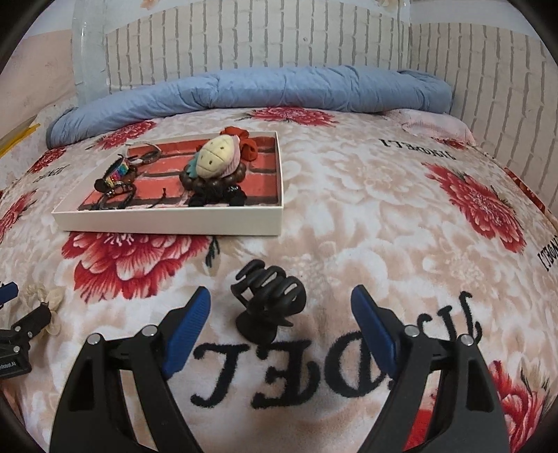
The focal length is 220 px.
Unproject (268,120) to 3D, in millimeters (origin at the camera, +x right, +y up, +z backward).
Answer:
(-31, 288, -519)

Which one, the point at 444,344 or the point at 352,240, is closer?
the point at 444,344

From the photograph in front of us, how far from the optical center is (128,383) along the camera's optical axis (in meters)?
0.092

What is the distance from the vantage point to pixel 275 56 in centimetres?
87.1

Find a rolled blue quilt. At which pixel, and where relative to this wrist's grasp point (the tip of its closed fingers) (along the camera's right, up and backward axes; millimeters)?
(251, 91), offset (-101, 521, -512)

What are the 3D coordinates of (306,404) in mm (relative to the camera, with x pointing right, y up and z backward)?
(16, -110, -100)

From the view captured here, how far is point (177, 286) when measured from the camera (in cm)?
16.5

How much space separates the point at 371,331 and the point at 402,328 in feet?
0.052

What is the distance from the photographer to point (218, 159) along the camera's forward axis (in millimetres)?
230

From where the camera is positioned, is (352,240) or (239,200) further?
(239,200)

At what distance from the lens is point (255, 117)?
0.562 m

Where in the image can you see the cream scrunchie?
(45,299)

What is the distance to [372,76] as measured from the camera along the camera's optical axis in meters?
0.624

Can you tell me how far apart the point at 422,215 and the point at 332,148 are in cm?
21.3

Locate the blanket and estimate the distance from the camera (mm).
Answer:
(383,195), 270 mm

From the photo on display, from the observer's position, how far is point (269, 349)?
0.428 feet

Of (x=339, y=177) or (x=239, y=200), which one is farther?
(x=339, y=177)

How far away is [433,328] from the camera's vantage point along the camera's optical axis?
0.422ft

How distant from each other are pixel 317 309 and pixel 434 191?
11.71 inches

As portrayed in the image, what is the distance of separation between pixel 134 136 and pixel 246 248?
0.617 meters
